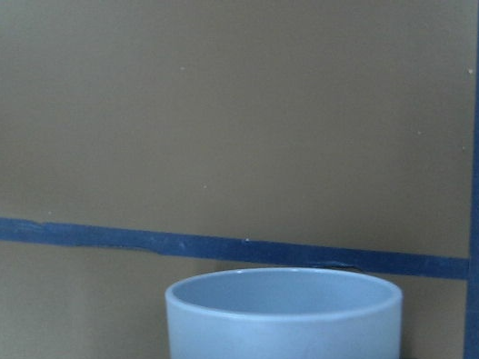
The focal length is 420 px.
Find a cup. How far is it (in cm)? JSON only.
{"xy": [285, 352], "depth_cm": 11.5}
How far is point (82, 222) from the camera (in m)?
0.181
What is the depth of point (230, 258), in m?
0.184
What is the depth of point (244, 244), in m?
0.185
